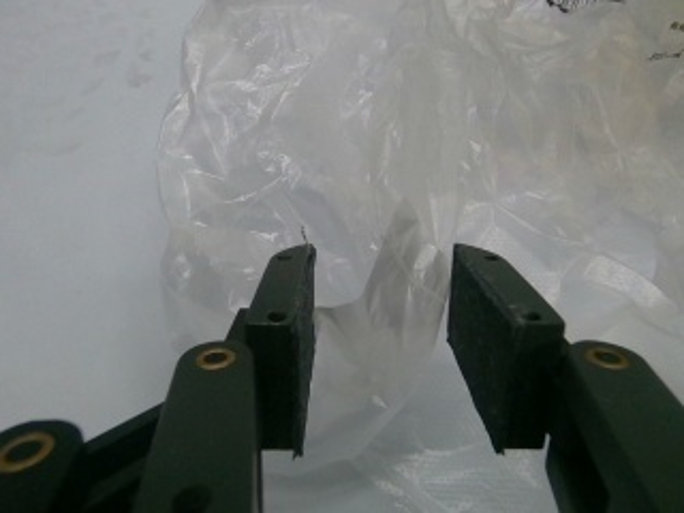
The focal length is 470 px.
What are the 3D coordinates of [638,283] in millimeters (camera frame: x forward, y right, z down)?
(157, 100, 9)

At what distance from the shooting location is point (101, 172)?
0.636 ft

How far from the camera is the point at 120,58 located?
242mm

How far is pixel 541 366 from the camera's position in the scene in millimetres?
74

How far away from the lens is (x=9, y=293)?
0.522 feet

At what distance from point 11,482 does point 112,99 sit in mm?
213

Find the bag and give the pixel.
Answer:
(482, 137)

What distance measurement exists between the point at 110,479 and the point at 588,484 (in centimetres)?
6.5

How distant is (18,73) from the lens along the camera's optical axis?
0.233 metres

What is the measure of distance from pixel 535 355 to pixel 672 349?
10.4cm

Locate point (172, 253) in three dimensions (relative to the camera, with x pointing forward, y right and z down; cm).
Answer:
(16.4, -6.0, -0.1)

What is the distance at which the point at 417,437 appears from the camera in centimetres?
13.1

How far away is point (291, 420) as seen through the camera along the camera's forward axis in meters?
0.077

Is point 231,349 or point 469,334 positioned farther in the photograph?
point 469,334

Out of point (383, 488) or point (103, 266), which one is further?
point (103, 266)

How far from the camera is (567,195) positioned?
0.179 m

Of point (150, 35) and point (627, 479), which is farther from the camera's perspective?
point (150, 35)
